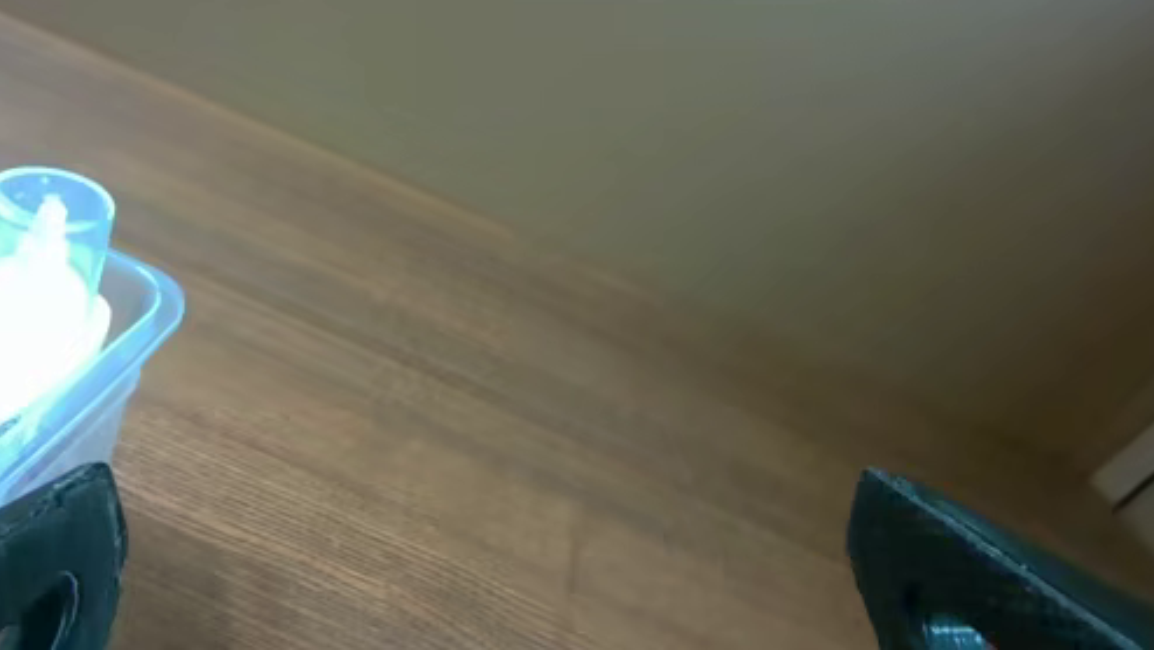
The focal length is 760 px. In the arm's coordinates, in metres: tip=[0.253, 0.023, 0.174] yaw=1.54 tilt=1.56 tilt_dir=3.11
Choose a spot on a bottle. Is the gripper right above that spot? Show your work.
Bottle: pixel (1, 335)
Where the gripper would land: below the image
Gap right in the image: about -0.107 m
Gap up in the image: about 0.089 m
Image right, in the arm's axes = (cos(yaw), sin(yaw)) = (cos(1.54), sin(1.54)) = (0.031, 1.000)
Image up, in the arm's axes = (-sin(yaw), cos(yaw)) = (-1.000, 0.031)
Move = gap right * image right + gap up * image up = -0.107 * (0.031, 1.000) + 0.089 * (-1.000, 0.031) = (-0.092, -0.104) m
New position = tip + move = (0.253, 0.023) + (-0.092, -0.104) = (0.161, -0.081) m
Length of the move = sqrt((-0.092)^2 + (-0.104)^2) = 0.139 m
Lined up (within 0.02 m)? 0.139 >= 0.02, so no
